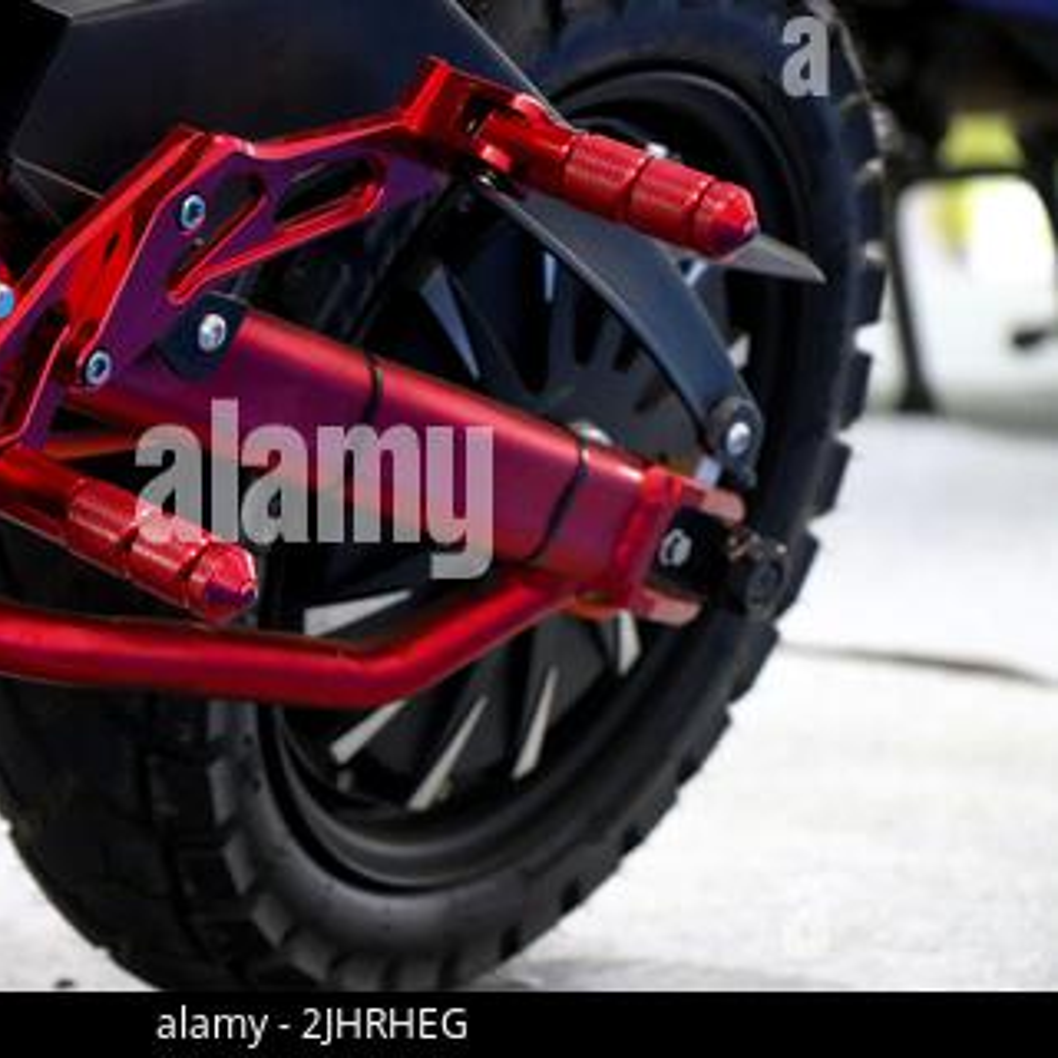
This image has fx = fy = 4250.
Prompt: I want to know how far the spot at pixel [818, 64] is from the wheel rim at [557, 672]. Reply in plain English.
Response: From the spot at pixel [818, 64] to the wheel rim at [557, 672] it is 0.28 m.

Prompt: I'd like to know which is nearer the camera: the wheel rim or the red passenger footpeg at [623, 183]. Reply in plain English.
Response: Out of the wheel rim and the red passenger footpeg at [623, 183], closest to the camera is the red passenger footpeg.

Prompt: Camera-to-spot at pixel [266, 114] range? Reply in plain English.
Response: The spot at pixel [266, 114] lies at roughly 1.53 m from the camera.

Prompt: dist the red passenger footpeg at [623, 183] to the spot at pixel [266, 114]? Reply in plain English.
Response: Straight-line distance, the red passenger footpeg at [623, 183] to the spot at pixel [266, 114]: 0.13 m.

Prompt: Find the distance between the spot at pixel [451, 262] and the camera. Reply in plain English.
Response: Measured from the camera, the spot at pixel [451, 262] is 1.70 m away.

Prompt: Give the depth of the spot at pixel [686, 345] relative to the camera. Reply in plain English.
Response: The depth of the spot at pixel [686, 345] is 1.71 m.

